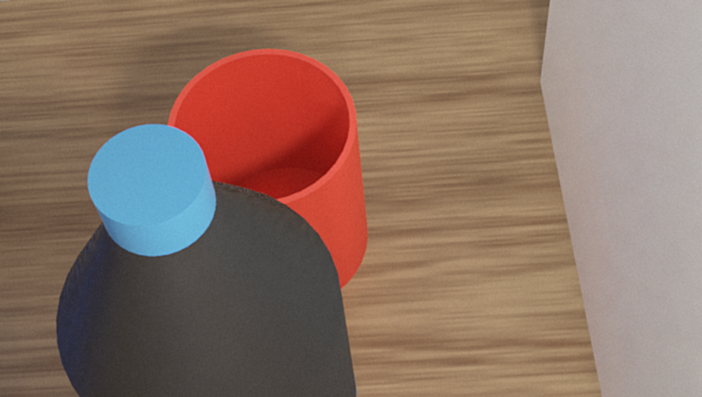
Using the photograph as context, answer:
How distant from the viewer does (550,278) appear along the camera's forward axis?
0.636 m

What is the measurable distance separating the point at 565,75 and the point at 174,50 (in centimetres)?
23.8

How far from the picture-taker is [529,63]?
705 millimetres

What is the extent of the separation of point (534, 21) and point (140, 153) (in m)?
0.443

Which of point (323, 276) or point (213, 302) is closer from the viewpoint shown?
point (213, 302)

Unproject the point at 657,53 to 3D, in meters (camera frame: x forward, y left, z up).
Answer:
(0.425, -0.105, 0.050)

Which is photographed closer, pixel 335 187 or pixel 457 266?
pixel 335 187

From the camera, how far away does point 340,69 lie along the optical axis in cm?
71.1

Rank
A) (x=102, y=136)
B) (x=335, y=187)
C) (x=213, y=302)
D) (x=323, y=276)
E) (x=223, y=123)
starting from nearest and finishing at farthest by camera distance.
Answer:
(x=213, y=302), (x=323, y=276), (x=335, y=187), (x=223, y=123), (x=102, y=136)

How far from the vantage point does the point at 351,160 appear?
56.4 cm

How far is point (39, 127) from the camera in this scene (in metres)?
0.703

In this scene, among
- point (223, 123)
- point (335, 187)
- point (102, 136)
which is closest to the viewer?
point (335, 187)

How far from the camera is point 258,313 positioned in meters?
0.346

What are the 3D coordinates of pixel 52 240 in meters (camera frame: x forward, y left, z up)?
(0.665, 0.159, -0.022)

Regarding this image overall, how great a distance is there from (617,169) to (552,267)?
13.6 cm

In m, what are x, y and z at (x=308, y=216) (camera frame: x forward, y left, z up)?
(0.562, 0.019, -0.008)

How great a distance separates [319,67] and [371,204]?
0.356 feet

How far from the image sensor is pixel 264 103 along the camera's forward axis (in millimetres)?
622

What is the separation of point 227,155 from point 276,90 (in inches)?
2.01

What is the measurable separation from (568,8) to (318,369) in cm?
28.4

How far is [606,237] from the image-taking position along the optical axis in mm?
550

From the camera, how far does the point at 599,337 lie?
592 mm
